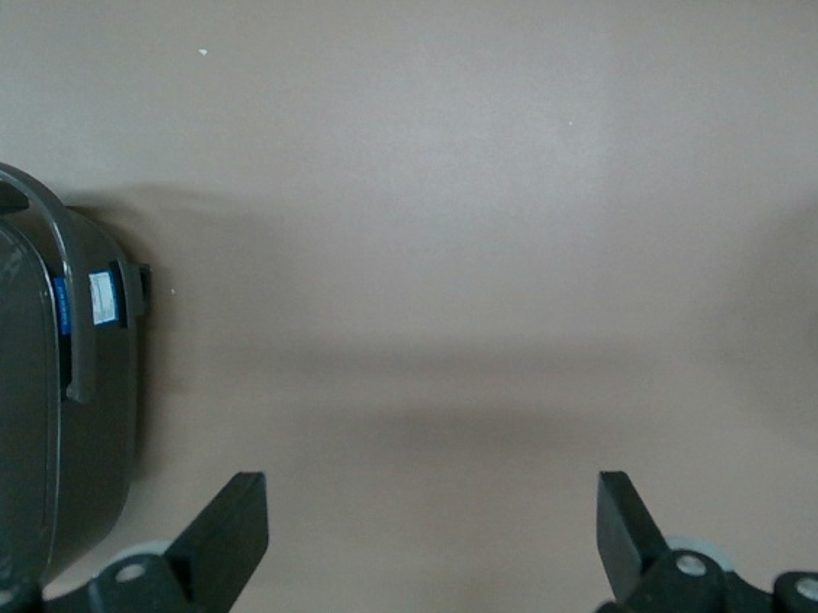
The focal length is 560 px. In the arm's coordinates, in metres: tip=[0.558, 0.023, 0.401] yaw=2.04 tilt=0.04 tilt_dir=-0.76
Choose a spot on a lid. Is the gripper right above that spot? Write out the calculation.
Lid: at (31, 380)
Spot straight below the gripper: (474, 292)
Gap right in the image ≈ -0.337 m
Gap up in the image ≈ -0.042 m
Image right, in the arm's axes = (cos(yaw), sin(yaw)) = (cos(2.04), sin(2.04)) = (-0.452, 0.892)
Image up, in the arm's axes = (-sin(yaw), cos(yaw)) = (-0.892, -0.452)
Move = gap right × image right + gap up × image up = -0.337 × (-0.452, 0.892) + (-0.042) × (-0.892, -0.452) = (0.190, -0.282) m
Target = tip + move = (0.558, 0.023) + (0.190, -0.282) = (0.748, -0.259) m
Length of the move = √(0.190² + (-0.282)²) = 0.340 m
Lined up (within 0.02 m)? 0.340 ≥ 0.02, so no
